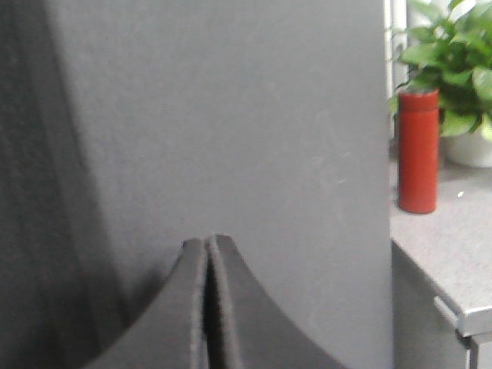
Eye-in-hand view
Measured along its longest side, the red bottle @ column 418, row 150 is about 21 centimeters.
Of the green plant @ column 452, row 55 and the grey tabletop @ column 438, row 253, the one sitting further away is the green plant.
